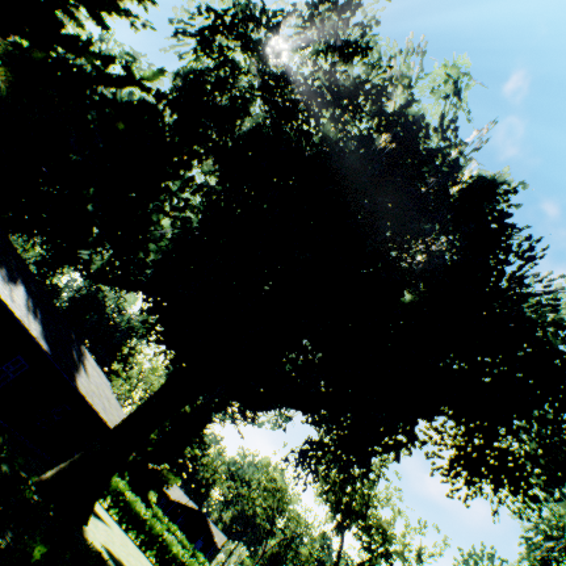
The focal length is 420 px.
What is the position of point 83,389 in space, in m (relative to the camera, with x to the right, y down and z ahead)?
(-10.83, 5.80, 23.16)

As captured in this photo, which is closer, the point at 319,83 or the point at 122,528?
the point at 319,83

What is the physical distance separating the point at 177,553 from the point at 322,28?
34000mm

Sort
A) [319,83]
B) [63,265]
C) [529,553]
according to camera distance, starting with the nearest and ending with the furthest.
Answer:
1. [319,83]
2. [529,553]
3. [63,265]

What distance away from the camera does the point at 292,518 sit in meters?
70.9

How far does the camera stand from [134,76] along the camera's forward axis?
5.33 meters

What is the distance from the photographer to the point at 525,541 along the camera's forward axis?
2551 cm

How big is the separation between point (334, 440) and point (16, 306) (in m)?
18.5

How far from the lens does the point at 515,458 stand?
18842 millimetres

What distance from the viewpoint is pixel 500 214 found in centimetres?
2037

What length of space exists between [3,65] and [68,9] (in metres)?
0.95

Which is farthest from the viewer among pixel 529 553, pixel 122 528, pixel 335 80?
pixel 122 528

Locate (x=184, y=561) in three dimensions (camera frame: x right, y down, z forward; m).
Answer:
(-6.85, 19.48, 29.40)

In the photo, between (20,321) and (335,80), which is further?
(335,80)

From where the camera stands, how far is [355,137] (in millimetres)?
17031

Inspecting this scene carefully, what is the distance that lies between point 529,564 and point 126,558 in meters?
24.2

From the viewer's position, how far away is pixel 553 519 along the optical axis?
992 inches

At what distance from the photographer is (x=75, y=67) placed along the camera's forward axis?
33292 mm

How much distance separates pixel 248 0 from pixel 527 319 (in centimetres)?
1881

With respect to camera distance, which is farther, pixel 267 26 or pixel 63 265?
pixel 63 265

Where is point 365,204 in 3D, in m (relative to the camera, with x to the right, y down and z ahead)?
(4.32, -4.09, 21.77)

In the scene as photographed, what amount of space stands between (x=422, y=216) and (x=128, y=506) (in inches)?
1123

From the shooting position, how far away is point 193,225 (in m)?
16.5
